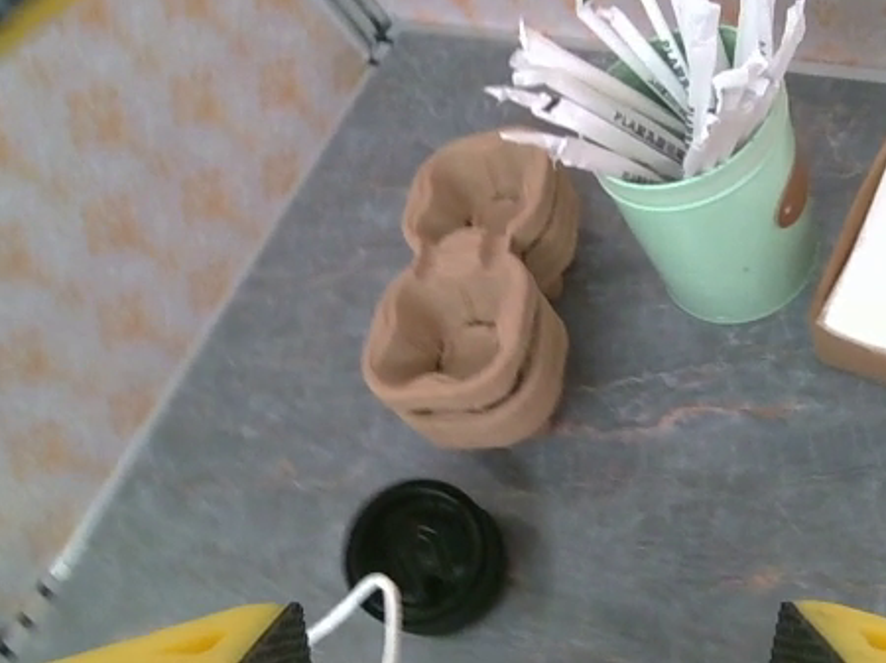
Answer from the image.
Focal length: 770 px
### If the camera turned away from the green straw cup by mistake, from which edge of the view would the green straw cup leave, left or right?
right

### With image x growing to the right, if the target is the lid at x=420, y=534 and the gripper is at the green straw cup, is the error (target x minus gripper x) positive or negative?
negative

### To approach the lid from its side facing toward the gripper, should you come in from the right or left, in the camera's view?
right

